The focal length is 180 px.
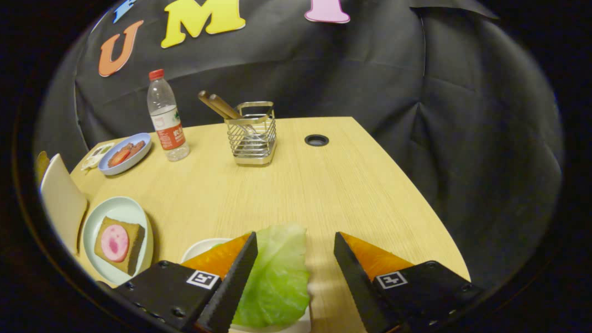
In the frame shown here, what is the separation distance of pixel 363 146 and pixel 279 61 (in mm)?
465

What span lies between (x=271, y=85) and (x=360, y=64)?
365mm

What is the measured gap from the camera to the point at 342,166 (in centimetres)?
33.1

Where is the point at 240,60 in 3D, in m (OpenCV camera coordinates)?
(-0.207, -0.436, 0.512)

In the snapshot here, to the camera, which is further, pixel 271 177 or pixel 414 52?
pixel 414 52

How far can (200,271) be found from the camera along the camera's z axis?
72mm

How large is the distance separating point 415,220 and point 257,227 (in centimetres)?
22.5

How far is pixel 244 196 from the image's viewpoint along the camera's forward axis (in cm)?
27.0

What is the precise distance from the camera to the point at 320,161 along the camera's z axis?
34.8 cm

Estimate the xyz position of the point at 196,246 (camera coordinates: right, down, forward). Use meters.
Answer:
(-0.126, 0.117, 0.176)

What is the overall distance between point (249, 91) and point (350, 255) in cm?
66.6

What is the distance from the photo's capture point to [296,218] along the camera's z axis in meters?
0.232

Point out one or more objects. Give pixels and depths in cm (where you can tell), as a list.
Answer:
- bread [120, 243]
- wire caddy [251, 132]
- white tray [297, 330]
- plate [109, 215]
- leafy greens [278, 276]: 14.4 cm
- bottle [167, 121]: 29.6 cm

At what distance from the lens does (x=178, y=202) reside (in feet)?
0.814

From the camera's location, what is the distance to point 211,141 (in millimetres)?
443

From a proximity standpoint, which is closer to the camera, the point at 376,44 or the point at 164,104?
the point at 164,104

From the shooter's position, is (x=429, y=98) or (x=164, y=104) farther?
(x=429, y=98)

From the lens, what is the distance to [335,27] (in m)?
0.450
